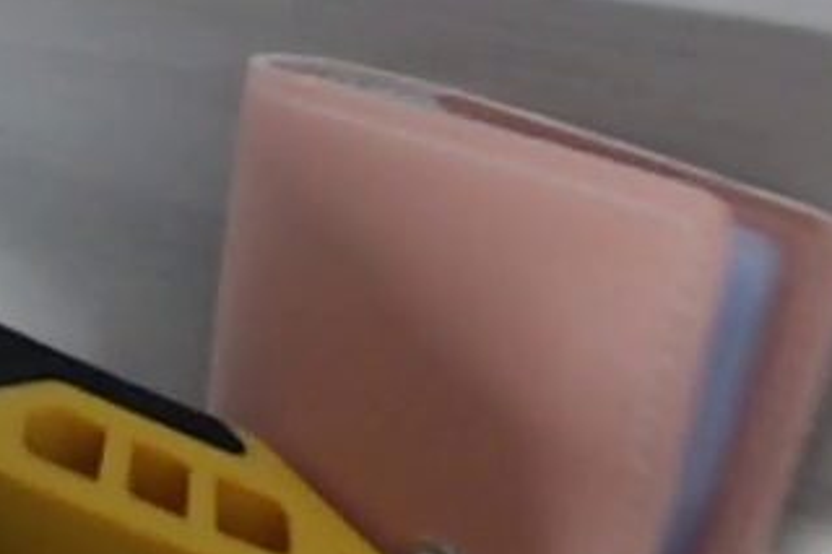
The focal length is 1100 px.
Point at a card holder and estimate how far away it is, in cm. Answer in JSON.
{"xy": [531, 344], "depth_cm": 11.1}
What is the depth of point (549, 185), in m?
0.107
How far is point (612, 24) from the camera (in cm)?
13.2
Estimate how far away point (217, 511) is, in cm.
11.9
